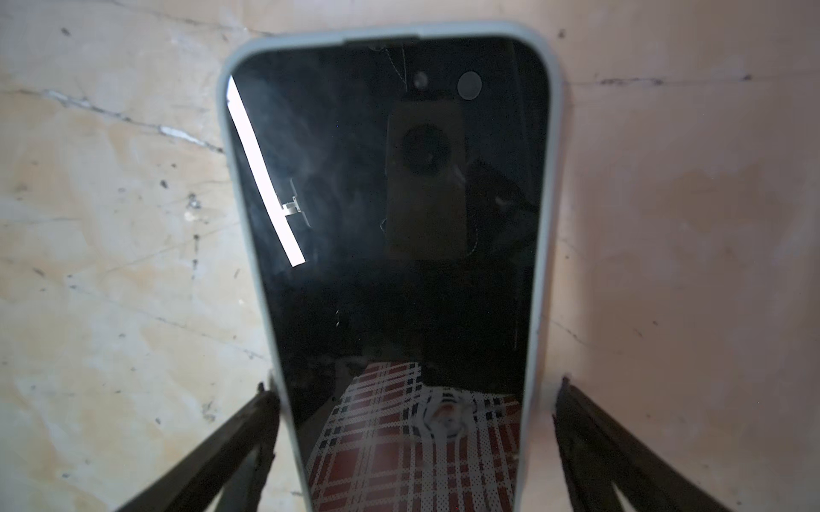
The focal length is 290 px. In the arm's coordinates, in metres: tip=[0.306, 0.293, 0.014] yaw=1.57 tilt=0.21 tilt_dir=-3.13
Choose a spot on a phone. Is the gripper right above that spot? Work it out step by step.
Phone: pixel (425, 340)
Spot straight below the gripper: (412, 409)
Offset right in the picture ~ 0.004 m
Offset up in the picture ~ 0.025 m
Picture right, in the arm's axes = (cos(yaw), sin(yaw)) = (cos(1.57), sin(1.57)) = (0.001, 1.000)
Picture up, in the arm's axes = (-sin(yaw), cos(yaw)) = (-1.000, 0.001)
Move = offset right * picture right + offset up * picture up = 0.004 * (0.001, 1.000) + 0.025 * (-1.000, 0.001) = (-0.025, 0.004) m
Target = tip + move = (0.306, 0.293) + (-0.025, 0.004) = (0.281, 0.297) m
Length of the move = sqrt((-0.025)**2 + 0.004**2) = 0.025 m
Lined up (within 0.02 m)? 0.025 >= 0.02, so no
